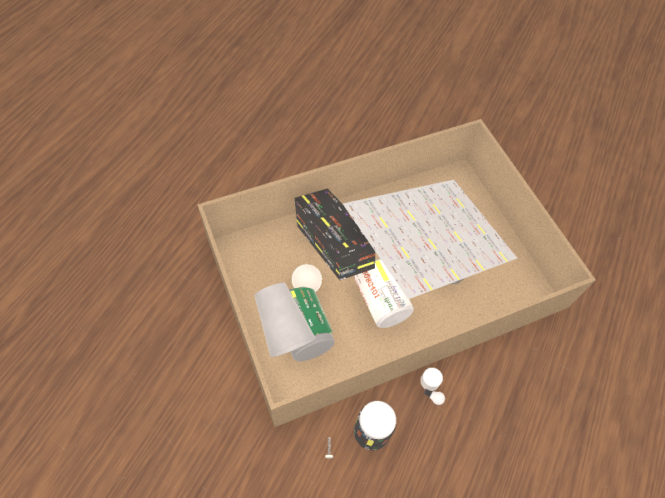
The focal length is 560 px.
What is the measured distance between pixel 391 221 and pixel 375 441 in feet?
1.241

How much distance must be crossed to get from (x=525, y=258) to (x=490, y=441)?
37.7 cm

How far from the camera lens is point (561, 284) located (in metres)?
1.062

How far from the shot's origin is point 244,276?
107.8cm

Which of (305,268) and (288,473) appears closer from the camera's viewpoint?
(288,473)

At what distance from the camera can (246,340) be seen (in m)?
0.891

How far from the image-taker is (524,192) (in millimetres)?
1079

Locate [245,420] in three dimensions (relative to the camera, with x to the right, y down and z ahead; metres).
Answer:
(-0.147, 0.291, 0.946)

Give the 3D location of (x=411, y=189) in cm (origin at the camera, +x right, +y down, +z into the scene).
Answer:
(15.4, -11.5, 108.3)

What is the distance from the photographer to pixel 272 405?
842 mm

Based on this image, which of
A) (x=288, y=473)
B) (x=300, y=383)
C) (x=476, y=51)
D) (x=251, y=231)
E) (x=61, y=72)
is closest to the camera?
(x=288, y=473)

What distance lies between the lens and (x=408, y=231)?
1.004 m

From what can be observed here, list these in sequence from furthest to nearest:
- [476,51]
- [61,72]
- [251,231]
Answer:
1. [476,51]
2. [61,72]
3. [251,231]

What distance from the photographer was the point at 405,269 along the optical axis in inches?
37.08

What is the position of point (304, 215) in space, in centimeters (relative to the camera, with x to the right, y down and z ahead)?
(-5.3, -6.4, 106.2)

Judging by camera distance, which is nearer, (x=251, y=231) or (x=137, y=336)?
(x=137, y=336)

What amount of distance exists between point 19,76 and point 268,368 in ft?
3.079

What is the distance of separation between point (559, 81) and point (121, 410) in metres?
1.235

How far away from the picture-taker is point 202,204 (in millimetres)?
1017

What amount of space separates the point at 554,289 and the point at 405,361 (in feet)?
1.220

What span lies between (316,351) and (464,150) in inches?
22.15

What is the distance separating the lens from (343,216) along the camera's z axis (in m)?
1.029

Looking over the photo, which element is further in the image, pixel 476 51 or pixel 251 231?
pixel 476 51
